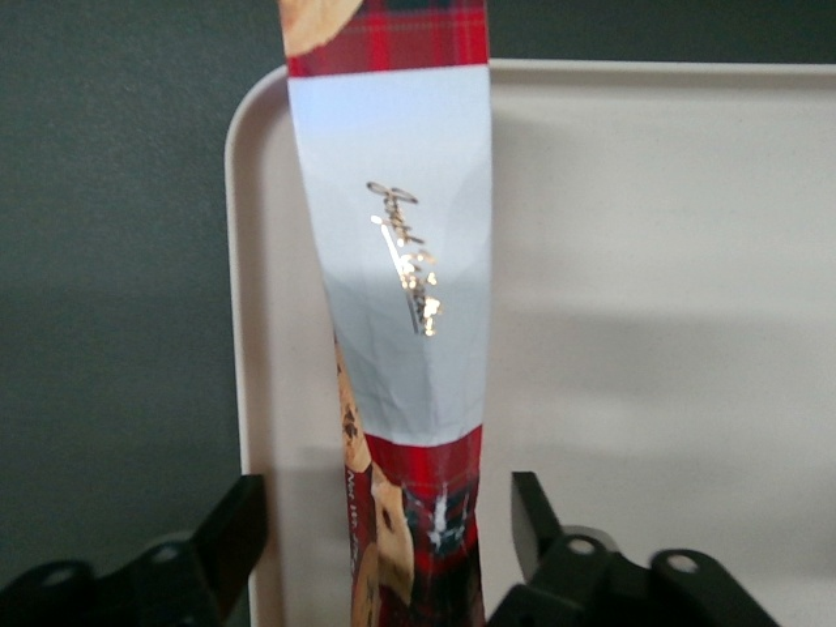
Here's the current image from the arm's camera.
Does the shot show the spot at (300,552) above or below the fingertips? The spot at (300,552) appears below the fingertips in the shot.
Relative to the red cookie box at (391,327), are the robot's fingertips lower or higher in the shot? The robot's fingertips are lower in the shot.
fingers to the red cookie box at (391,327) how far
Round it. Around 3 inches to the red cookie box at (391,327).
